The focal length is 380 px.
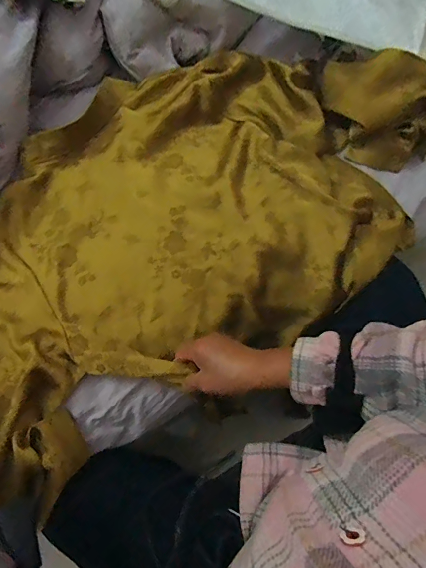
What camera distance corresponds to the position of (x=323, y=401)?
1.337ft

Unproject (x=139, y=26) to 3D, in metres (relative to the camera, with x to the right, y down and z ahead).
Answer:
(-0.107, -0.360, 0.597)

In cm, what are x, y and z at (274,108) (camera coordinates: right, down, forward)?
(9.1, -26.3, 63.9)

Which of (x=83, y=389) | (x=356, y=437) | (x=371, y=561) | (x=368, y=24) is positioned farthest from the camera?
(x=368, y=24)

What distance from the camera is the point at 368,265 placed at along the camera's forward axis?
58.6 cm

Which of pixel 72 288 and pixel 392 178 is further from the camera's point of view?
pixel 392 178

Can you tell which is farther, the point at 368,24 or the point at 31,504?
the point at 368,24

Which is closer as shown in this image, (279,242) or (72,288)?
(72,288)

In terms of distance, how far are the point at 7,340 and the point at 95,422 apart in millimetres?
167

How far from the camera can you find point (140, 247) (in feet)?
1.839

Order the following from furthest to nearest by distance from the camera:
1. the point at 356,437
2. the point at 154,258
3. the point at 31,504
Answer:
the point at 154,258, the point at 31,504, the point at 356,437

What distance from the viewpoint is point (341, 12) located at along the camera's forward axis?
24.28 inches

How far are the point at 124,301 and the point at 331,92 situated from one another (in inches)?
16.71

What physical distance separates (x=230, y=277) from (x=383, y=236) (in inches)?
9.37

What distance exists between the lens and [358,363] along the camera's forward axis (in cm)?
38.2

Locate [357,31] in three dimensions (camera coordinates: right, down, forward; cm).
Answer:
(20.0, -35.0, 61.2)

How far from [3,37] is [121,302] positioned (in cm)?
38.6

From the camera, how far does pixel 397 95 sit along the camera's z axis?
0.561 m

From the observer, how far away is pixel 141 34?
1.977 feet

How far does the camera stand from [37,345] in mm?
488

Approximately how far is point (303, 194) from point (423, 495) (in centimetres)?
45.0

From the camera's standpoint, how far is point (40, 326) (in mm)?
511

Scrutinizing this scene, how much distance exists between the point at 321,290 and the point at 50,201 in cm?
42.2
